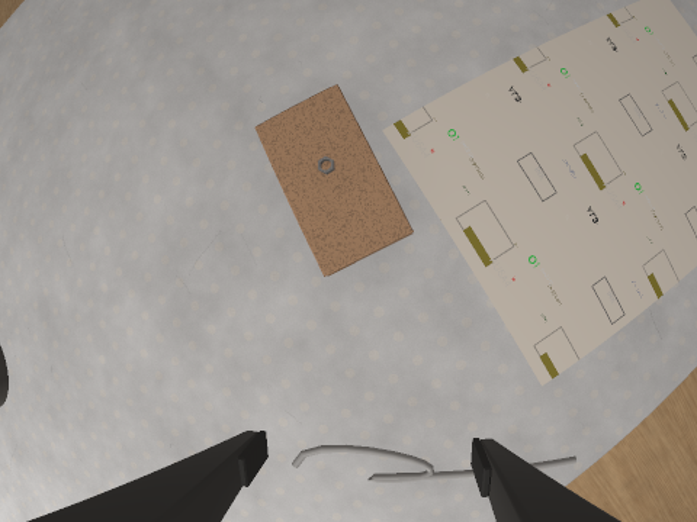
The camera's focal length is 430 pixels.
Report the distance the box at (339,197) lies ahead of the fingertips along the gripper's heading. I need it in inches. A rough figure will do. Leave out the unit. 6
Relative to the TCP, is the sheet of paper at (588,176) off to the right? yes
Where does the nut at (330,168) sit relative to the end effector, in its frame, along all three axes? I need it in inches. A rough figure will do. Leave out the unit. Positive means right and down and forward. [-1, -4, 5]
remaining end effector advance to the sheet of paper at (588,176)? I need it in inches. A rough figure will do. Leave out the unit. 7
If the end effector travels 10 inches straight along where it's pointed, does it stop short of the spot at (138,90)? no
